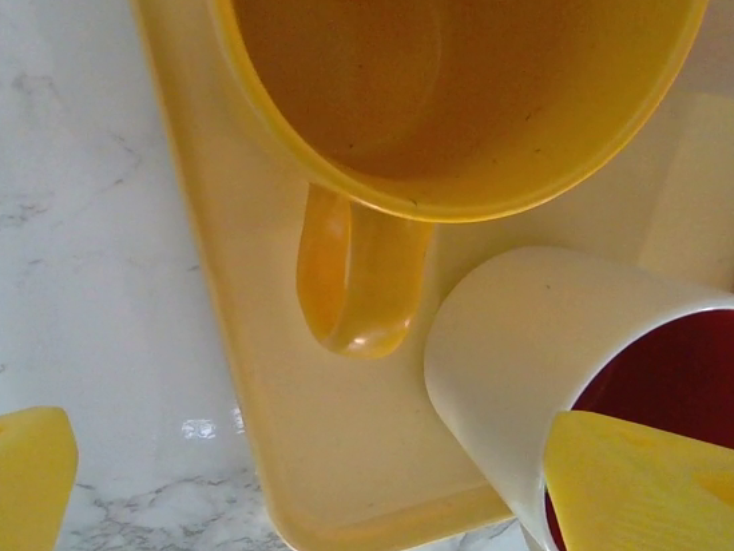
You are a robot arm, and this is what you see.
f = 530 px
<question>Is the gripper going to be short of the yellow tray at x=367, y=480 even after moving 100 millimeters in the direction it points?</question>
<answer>nope</answer>
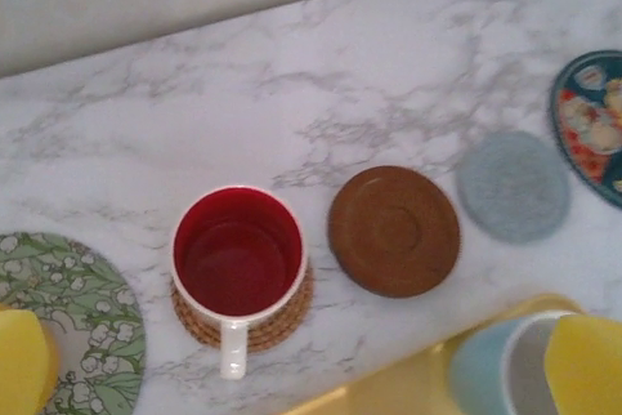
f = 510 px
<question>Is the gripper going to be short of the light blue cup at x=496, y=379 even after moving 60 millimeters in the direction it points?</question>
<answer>yep</answer>
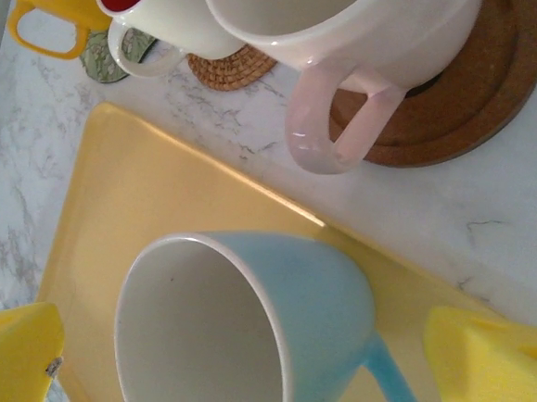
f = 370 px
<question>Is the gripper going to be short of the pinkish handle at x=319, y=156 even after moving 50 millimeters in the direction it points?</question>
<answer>nope</answer>
